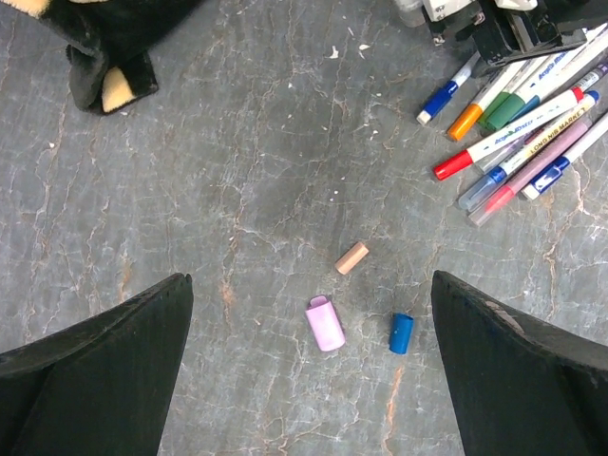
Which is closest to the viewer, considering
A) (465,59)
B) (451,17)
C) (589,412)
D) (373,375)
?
(589,412)

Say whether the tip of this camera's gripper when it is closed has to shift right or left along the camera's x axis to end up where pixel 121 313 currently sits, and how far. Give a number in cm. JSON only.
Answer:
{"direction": "left", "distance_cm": 4.8}

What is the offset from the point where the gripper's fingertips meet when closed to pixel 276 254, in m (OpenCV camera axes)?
(-0.026, 0.004, 0.217)

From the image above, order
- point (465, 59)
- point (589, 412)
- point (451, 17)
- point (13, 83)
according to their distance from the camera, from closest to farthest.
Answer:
1. point (589, 412)
2. point (451, 17)
3. point (465, 59)
4. point (13, 83)

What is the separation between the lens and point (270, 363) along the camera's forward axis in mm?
373

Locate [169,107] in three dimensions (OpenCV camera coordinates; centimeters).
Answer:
(-12.1, -10.8, 37.3)

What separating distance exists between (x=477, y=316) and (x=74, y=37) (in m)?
0.320

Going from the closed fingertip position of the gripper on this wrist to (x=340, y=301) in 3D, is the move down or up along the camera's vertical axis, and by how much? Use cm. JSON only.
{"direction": "down", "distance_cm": 4.6}

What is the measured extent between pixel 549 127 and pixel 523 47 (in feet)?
0.424

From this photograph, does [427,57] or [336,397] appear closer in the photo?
[427,57]

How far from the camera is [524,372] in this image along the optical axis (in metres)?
0.081

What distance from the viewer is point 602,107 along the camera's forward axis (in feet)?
1.051

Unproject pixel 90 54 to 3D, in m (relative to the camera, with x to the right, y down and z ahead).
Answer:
(-0.159, -0.129, 0.309)

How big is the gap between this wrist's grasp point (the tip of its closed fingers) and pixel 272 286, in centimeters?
22.4

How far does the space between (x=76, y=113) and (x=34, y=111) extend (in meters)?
0.043

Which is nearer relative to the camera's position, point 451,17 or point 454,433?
point 451,17

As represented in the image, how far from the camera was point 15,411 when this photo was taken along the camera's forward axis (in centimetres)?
6.2

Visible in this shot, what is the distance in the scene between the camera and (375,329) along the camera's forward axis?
0.357 m

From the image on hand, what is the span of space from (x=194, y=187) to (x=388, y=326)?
212mm

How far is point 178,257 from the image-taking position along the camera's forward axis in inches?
14.95

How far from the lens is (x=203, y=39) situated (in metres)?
0.364

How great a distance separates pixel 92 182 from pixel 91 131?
0.156 feet

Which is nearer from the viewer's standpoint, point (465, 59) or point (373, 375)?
point (465, 59)

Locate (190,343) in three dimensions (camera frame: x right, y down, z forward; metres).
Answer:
(-0.105, 0.107, 0.383)

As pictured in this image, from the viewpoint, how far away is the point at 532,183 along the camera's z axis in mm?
323

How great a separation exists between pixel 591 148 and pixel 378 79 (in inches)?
7.15

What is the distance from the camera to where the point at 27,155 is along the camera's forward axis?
1.298 ft
